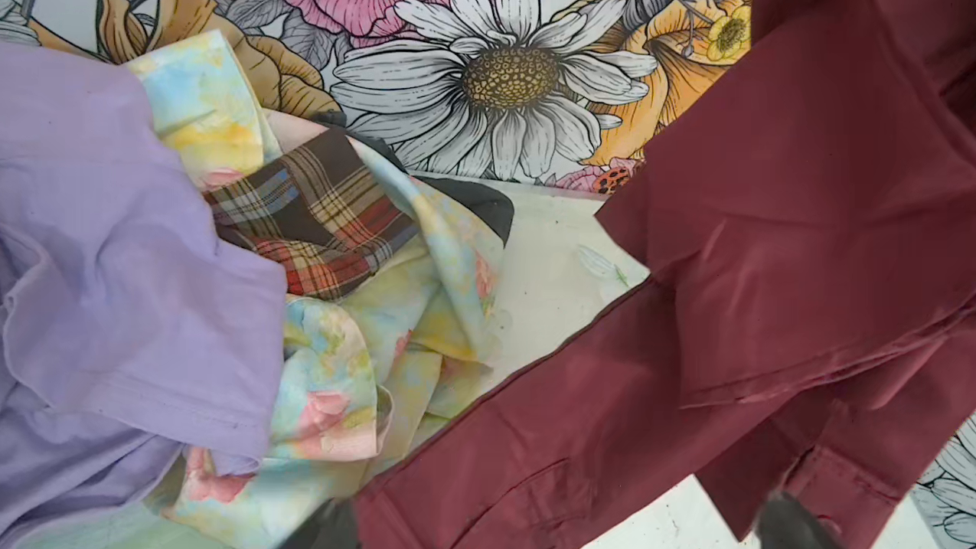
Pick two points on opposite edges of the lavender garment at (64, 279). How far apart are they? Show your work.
Real size ≈ 23.9 cm
Endpoints: (64, 55), (64, 517)
Size in pixels = 517 - 55 = 462 px
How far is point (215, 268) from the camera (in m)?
0.30
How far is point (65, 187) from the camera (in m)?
0.27
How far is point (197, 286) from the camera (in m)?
0.29
